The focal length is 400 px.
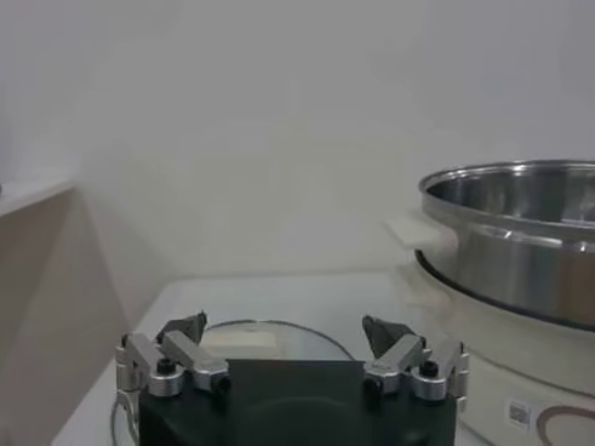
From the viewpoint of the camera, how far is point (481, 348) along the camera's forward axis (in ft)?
1.113

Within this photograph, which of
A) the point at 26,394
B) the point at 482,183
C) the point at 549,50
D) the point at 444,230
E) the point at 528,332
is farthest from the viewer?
the point at 26,394

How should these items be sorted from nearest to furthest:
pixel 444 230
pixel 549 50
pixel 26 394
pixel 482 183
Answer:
pixel 444 230 → pixel 482 183 → pixel 549 50 → pixel 26 394

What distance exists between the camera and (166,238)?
732 mm

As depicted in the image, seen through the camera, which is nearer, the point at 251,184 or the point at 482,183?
the point at 482,183

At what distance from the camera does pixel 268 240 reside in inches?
28.71

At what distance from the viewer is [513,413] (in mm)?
327

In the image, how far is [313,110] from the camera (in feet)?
2.203

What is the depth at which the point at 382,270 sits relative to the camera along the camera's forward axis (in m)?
0.735

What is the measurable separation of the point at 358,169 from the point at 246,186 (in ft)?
0.640

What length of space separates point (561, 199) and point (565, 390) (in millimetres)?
265

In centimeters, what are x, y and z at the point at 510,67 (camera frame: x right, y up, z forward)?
(33.3, 24.4, 65.1)

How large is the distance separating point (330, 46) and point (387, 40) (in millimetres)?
89

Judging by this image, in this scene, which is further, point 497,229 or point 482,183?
point 482,183

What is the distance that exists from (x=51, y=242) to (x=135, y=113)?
0.306 metres

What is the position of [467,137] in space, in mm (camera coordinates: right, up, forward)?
(277, 140, 679)

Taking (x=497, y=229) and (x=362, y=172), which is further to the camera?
(x=362, y=172)

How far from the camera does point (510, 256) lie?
30.3 cm

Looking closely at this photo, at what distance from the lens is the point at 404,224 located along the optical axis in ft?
1.224

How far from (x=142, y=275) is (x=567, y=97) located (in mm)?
791

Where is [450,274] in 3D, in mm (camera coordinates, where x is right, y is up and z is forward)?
(130, -44, 352)

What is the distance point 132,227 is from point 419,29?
0.593 meters

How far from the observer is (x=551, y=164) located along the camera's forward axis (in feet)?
1.616
